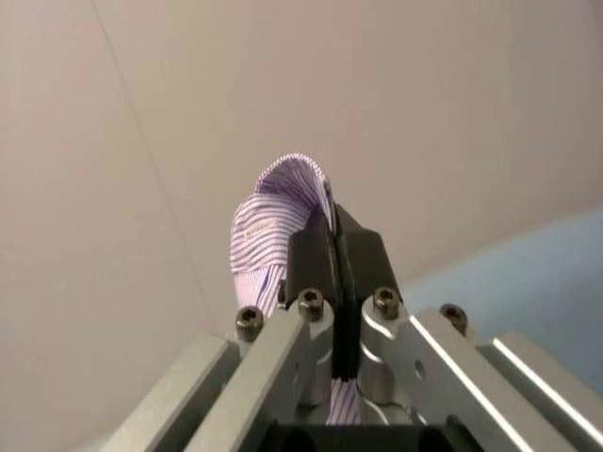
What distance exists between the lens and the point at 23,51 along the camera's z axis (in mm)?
599

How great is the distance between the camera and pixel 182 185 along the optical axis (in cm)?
59.7

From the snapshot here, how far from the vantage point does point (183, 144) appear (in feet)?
1.909

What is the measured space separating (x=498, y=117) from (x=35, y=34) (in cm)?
83.6

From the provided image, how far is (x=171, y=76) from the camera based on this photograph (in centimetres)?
56.4

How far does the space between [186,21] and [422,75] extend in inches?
16.12

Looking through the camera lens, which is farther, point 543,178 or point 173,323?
point 173,323

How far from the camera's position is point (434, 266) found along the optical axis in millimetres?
508

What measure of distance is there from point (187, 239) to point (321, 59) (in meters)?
0.360

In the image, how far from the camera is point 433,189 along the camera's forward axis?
0.490 m

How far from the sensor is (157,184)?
60.9 cm

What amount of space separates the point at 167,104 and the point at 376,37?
1.262 feet

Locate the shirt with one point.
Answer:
(273, 216)

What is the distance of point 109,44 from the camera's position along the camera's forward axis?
22.33 inches

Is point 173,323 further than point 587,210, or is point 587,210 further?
point 173,323

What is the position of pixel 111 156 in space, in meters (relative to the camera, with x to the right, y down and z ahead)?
(-0.377, -0.108, 0.616)

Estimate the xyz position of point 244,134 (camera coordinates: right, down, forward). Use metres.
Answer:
(-0.097, -0.126, 0.552)
